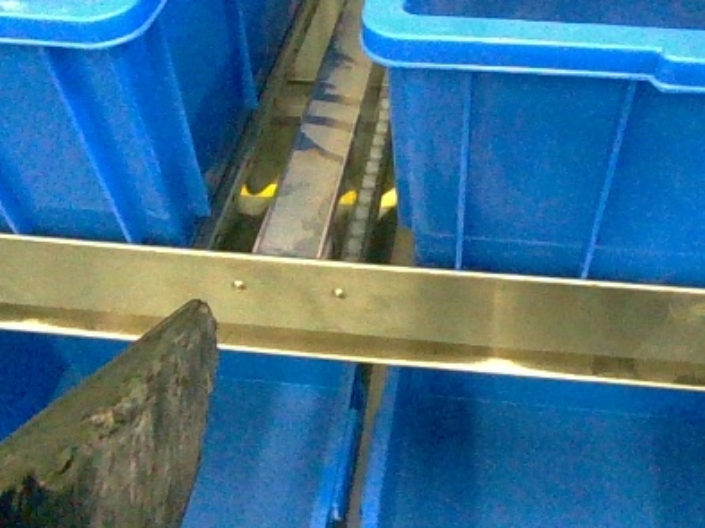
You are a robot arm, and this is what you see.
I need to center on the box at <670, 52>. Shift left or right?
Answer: Hmm, right.
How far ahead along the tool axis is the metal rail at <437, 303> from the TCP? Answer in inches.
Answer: The metal rail at <437, 303> is 7.8 inches ahead.
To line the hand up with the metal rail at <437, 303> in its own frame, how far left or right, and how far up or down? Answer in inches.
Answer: Shift 0.3 inches left and 6.6 inches down.
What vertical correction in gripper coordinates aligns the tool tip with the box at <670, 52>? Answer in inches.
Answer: Shift 1.0 inches down.
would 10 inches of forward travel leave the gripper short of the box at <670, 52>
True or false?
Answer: false
